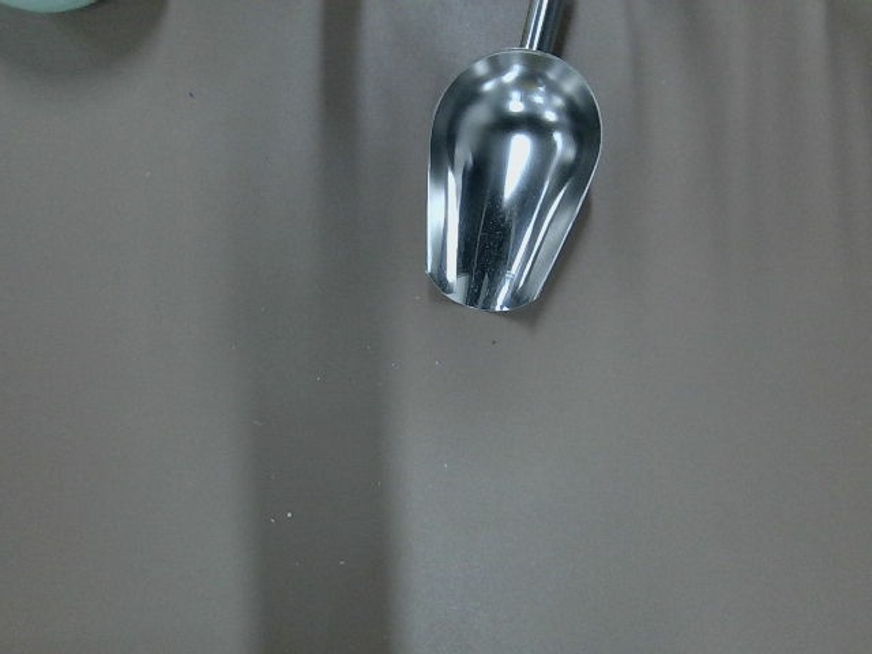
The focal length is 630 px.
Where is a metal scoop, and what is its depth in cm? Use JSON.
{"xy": [515, 123], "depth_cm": 37.0}
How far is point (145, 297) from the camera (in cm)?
40.3
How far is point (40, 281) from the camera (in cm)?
40.6
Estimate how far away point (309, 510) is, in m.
0.393
